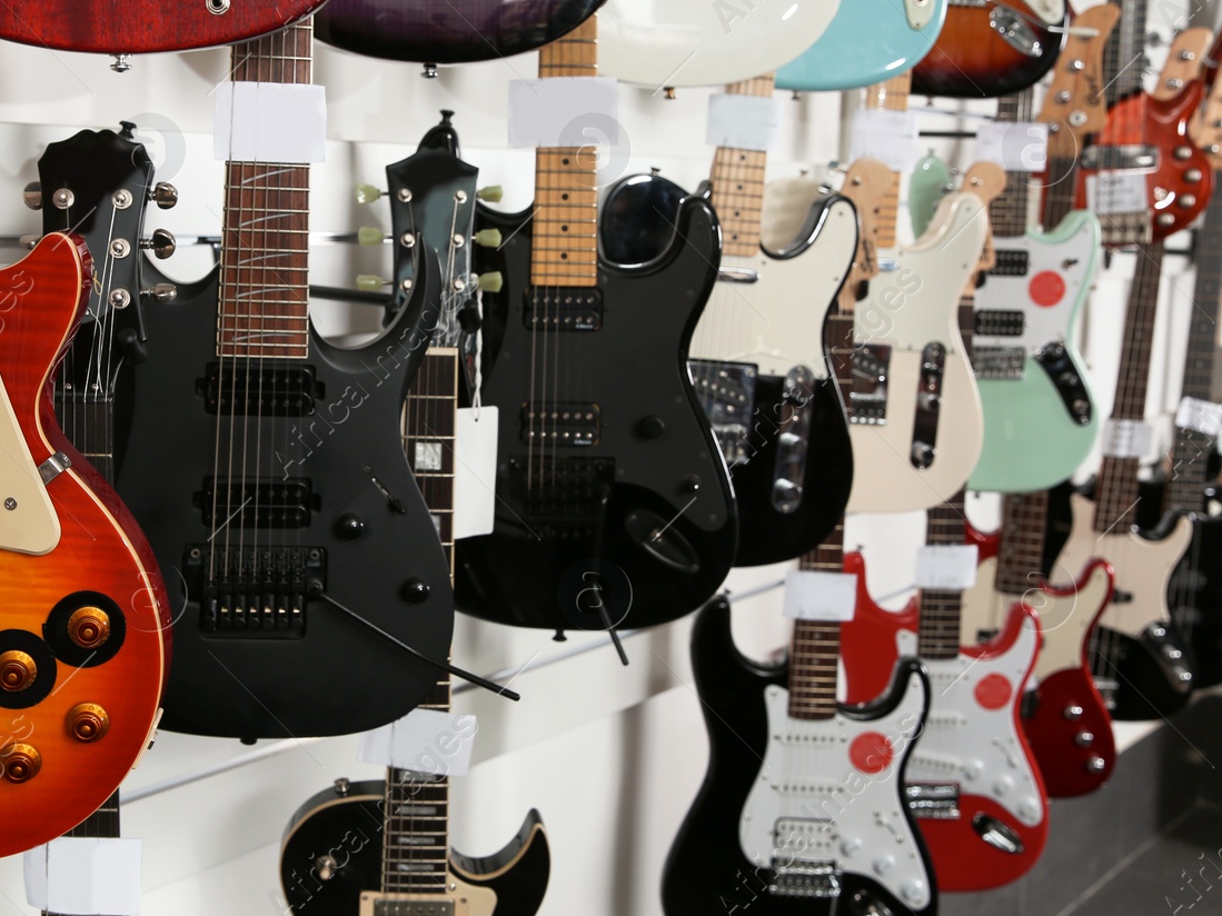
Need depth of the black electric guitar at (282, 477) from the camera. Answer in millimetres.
Approx. 1122 millimetres.
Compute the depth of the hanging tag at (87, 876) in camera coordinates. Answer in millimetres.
Approx. 1117 millimetres.
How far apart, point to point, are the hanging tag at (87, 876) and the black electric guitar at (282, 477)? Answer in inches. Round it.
Approx. 12 inches.
